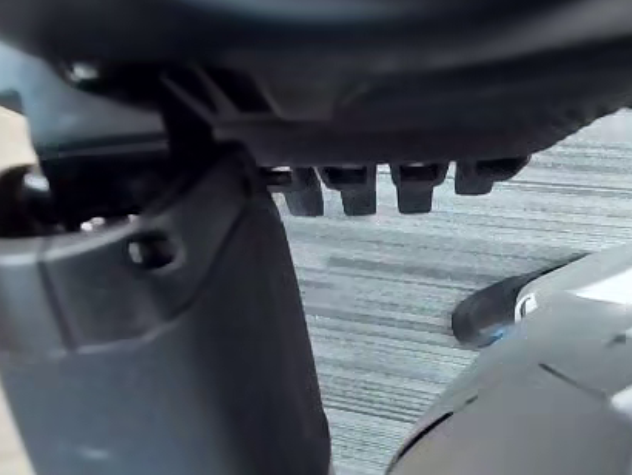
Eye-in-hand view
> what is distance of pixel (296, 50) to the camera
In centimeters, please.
Somewhere near 5.0 cm.
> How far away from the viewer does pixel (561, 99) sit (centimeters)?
Roughly 5.5 cm from the viewpoint.
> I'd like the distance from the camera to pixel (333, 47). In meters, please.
0.049 m or so.
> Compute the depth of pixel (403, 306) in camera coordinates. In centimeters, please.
Depth: 58.8 cm.
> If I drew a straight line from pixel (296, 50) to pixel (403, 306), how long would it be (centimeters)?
They're about 56.0 cm apart.
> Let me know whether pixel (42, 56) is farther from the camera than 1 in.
yes
